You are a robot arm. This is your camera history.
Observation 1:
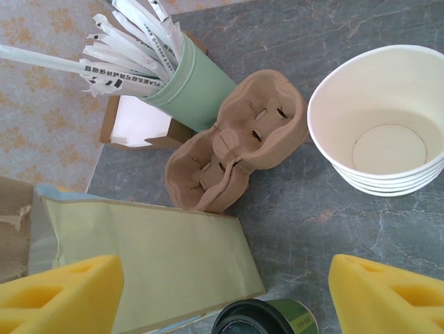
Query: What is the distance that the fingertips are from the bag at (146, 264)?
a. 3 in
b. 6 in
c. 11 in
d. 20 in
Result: b
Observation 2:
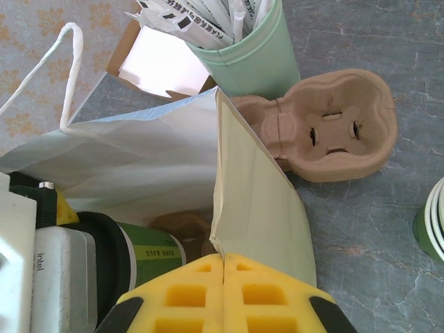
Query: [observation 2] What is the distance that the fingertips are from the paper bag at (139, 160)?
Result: 4 in
